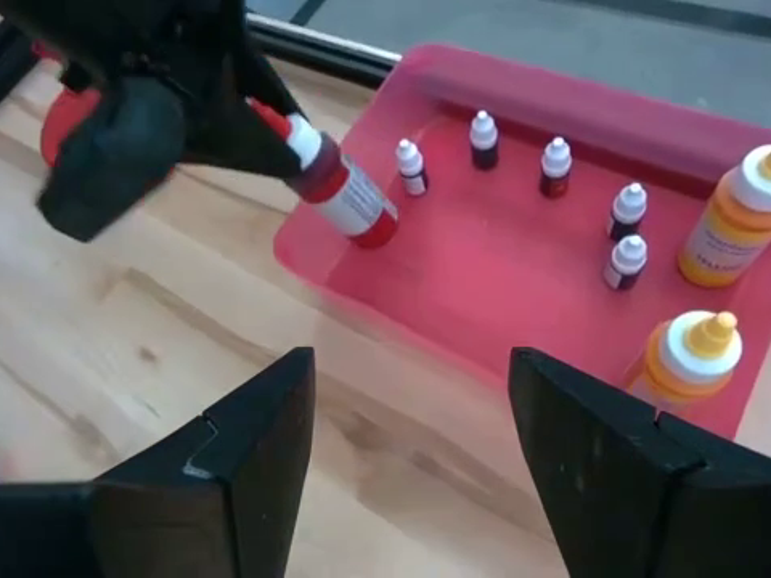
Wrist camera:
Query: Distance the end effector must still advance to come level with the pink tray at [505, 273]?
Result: 23.0 centimeters
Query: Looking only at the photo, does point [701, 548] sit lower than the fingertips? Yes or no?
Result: yes
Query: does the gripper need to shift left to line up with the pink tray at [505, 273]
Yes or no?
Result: no
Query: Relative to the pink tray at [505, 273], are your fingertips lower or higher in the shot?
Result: lower
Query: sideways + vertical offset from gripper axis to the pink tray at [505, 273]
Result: right: 7.6 centimeters, then down: 5.8 centimeters
